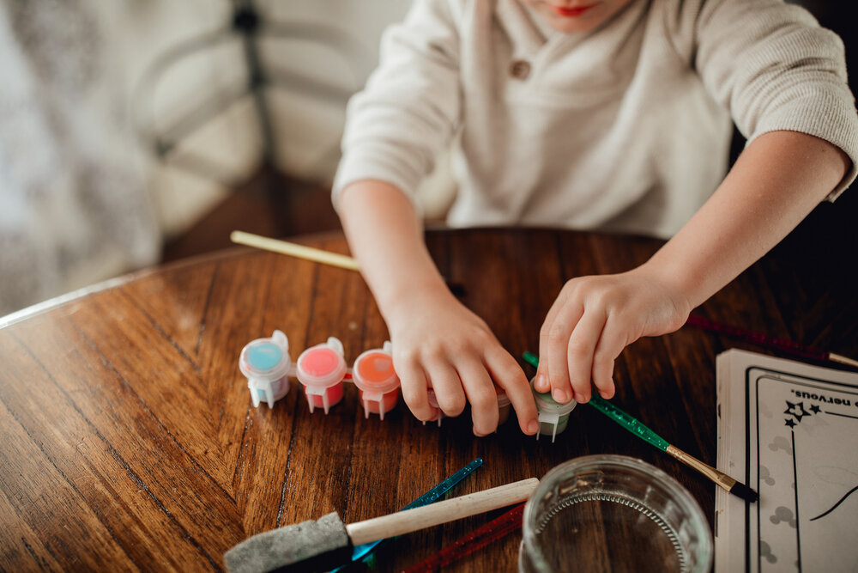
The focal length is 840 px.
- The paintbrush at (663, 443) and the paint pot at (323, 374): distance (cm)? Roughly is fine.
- Approx. 17 cm
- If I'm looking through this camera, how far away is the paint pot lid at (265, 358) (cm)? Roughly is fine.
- Approx. 44 cm
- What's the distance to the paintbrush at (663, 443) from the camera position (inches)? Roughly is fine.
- Approx. 16 in
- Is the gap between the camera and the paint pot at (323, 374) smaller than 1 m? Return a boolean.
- True
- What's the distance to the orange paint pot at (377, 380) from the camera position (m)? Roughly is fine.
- Approx. 0.43 m
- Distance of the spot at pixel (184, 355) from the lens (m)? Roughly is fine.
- Approx. 0.47 m
